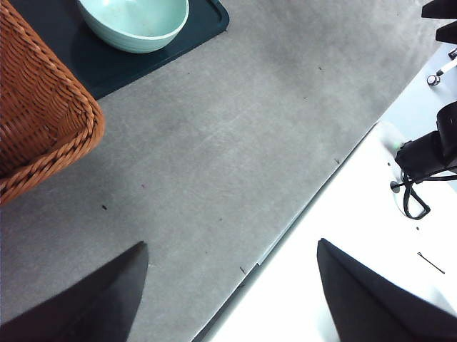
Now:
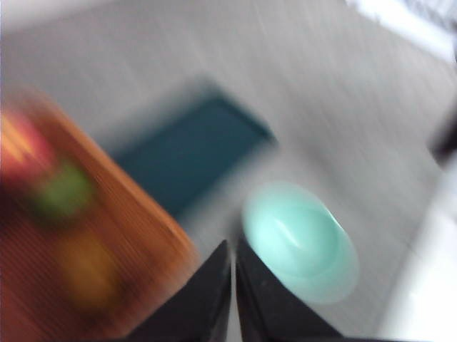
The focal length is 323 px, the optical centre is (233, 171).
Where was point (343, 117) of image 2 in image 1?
[311, 26]
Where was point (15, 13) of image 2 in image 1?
out of view
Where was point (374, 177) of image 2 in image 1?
[328, 99]
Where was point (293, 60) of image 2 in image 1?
out of view
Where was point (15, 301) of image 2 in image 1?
out of view
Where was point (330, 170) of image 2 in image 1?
[286, 83]
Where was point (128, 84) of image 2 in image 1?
out of view
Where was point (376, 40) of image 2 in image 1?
out of view
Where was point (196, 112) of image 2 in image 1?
out of view
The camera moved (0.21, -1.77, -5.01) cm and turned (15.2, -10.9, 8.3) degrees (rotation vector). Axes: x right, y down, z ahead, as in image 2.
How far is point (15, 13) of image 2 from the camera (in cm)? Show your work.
Match in image 1: out of view, so can't triangulate
Depth ~ 58.8 cm
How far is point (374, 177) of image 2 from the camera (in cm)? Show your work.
Match in image 1: (328, 99)
Lens distortion: small
Without the rotation = (328, 99) rotated by (-15.2, 10.9, -8.3) degrees = (390, 166)
Shift in x = 390 - 374 = 16 px
Pixels from centre = 390 - 233 = 157 px
Depth = (focal length * move right - pixels from centre * move ahead) / shift = (323 * 0.21 - 157 * (-5.01)) / 16 = (67.83 - (-786.57)) / 16 = 854.4 / 16 = 53.4 cm
